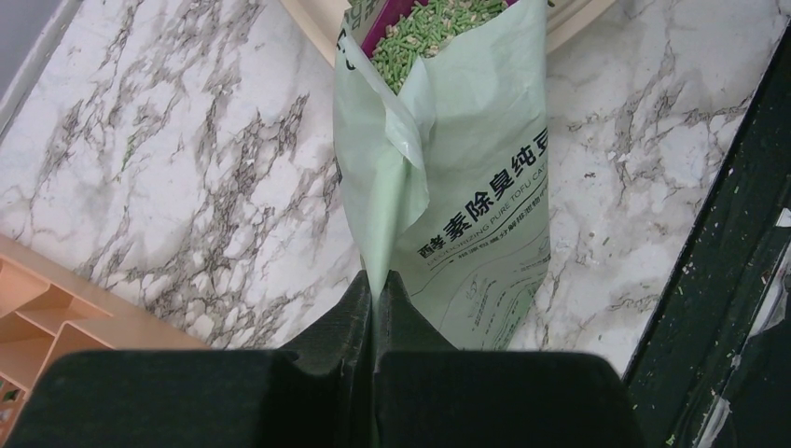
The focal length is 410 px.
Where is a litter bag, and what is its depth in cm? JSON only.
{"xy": [440, 147], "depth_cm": 15.4}
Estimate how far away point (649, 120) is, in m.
0.36
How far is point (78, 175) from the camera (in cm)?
45.1
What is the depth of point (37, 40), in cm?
49.0
